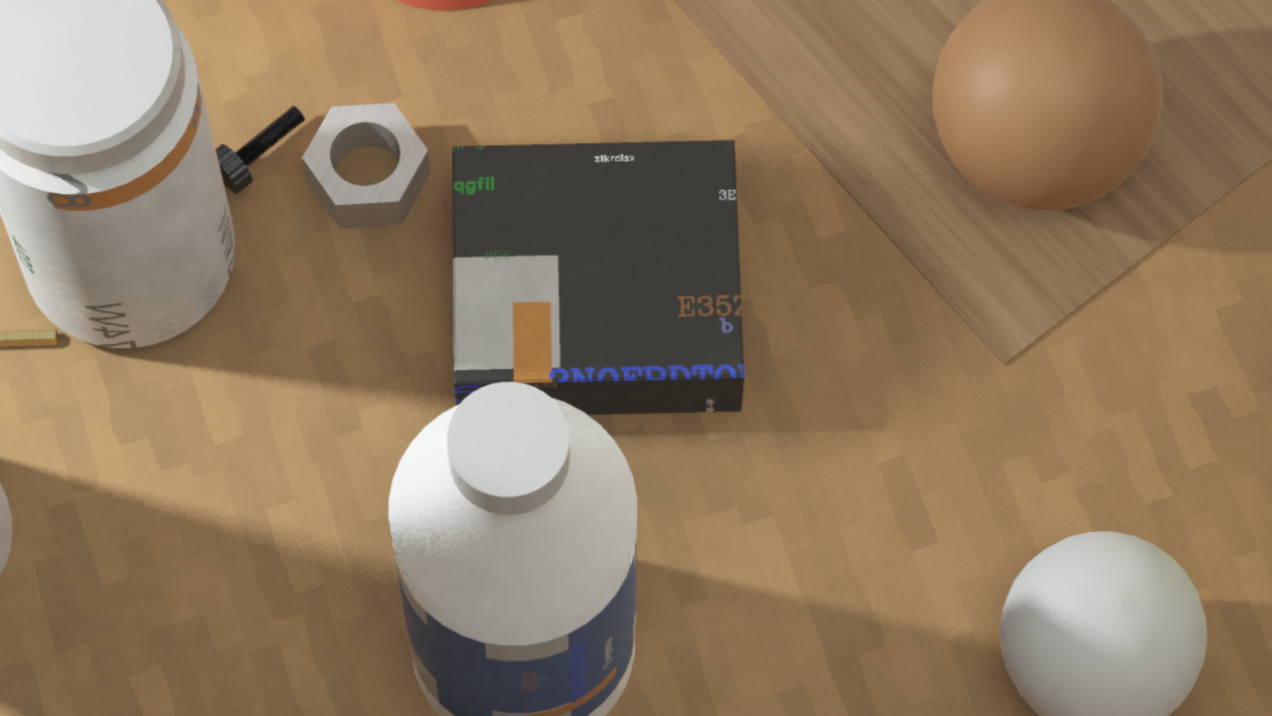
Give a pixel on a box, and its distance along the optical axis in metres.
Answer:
[599, 273], 1.068 metres

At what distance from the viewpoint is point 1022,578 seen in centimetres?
102.2

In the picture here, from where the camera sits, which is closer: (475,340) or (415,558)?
(415,558)

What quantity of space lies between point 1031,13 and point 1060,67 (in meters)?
0.02

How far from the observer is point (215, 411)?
1082 mm

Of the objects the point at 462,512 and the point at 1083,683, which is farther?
the point at 1083,683

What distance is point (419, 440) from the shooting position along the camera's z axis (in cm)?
95.4

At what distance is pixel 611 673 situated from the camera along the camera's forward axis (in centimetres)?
101.8

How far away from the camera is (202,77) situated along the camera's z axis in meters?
1.12

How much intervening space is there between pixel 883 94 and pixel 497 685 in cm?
24.0

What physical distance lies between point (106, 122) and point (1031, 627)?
0.28m

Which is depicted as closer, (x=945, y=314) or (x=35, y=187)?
(x=35, y=187)

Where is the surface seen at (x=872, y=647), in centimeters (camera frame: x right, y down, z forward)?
(6.7, 8.2, 105.5)

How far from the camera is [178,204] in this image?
3.334ft

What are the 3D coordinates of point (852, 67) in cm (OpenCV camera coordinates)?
(6.5, -8.8, 112.4)

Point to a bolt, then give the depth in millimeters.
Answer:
(254, 149), 1103 millimeters

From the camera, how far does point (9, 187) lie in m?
0.99

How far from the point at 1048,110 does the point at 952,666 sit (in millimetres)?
160

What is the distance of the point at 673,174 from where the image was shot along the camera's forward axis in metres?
1.08
